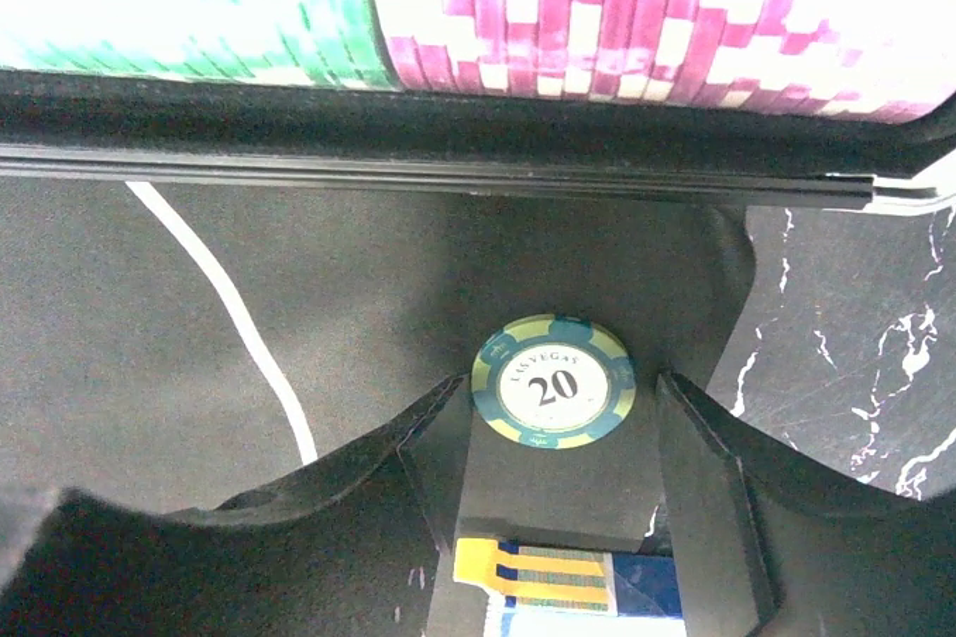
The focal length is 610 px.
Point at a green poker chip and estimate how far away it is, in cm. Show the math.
Position in the image: (554, 372)
Edges: (471, 381), (635, 381)
Apparent size = 635 - 471 = 164 px
Actual size: about 3.9 cm
Distance = focal length * actual size / apparent size = 610 * 3.9 / 164 = 14.5 cm
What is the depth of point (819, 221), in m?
0.13
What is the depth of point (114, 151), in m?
0.08
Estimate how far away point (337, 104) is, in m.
0.08
